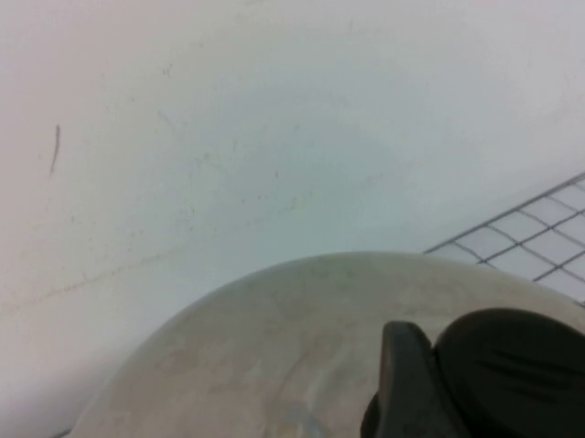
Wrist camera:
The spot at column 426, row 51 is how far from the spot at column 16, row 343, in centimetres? Approximately 34.3 centimetres.
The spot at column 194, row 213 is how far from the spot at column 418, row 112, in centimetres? Approximately 20.0 centimetres.
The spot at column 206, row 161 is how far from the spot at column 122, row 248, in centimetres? Approximately 7.5 centimetres.
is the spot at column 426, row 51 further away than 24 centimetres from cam Yes
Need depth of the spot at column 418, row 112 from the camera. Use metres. About 0.440 metres from the camera.
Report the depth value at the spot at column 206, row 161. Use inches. Maybe 13.8 inches.
